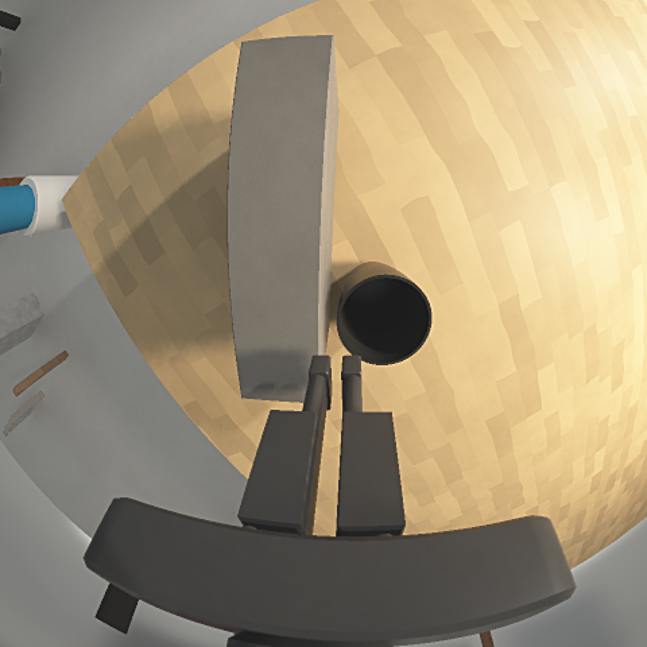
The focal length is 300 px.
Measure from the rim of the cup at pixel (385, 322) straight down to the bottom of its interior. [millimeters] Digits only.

96

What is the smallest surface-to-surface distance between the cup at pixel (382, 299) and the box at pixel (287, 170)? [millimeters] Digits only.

8

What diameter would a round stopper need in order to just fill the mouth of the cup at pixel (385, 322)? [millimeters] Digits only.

62

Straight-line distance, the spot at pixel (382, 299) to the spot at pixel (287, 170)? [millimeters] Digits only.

185

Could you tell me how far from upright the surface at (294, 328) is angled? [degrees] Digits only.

90

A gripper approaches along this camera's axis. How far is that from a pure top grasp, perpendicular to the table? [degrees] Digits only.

21

